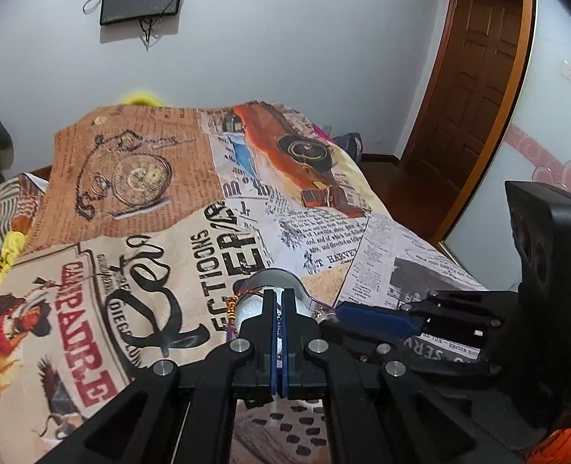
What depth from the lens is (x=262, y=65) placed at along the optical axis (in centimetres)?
116.5

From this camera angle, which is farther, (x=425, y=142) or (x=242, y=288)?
(x=425, y=142)

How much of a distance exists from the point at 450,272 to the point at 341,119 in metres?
1.62

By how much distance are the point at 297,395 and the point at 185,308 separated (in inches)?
6.52

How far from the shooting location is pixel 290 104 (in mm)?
1410

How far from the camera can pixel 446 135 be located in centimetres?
152.2

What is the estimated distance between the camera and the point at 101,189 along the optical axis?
37.2 cm

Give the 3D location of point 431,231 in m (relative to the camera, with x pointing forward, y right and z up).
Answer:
(1.464, 0.984, 0.008)

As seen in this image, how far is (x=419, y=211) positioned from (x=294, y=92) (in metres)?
1.20

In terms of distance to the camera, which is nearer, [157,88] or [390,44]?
[157,88]

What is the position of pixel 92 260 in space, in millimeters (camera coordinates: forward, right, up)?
(286, -289, -41)

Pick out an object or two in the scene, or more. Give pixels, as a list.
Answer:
- heart-shaped box [272, 285]
- printed bedspread [126, 256]
- wooden door [477, 80]
- gold-and-red cord bracelet [236, 301]

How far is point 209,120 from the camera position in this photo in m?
0.67

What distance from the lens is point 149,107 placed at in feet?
1.92

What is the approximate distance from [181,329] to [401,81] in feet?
6.98

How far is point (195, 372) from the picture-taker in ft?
0.23

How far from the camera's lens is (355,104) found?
158.1 cm

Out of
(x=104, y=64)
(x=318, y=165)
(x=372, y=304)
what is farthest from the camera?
(x=104, y=64)
